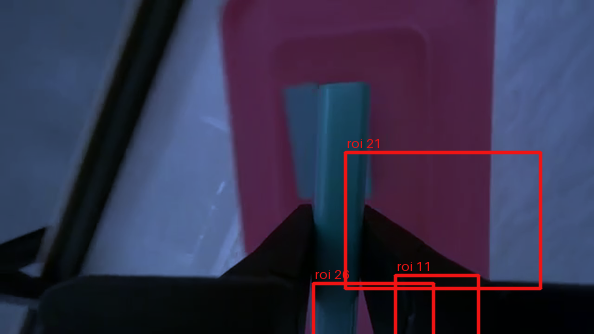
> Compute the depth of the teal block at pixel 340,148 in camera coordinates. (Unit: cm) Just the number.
8.4
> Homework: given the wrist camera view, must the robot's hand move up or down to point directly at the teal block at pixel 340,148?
up
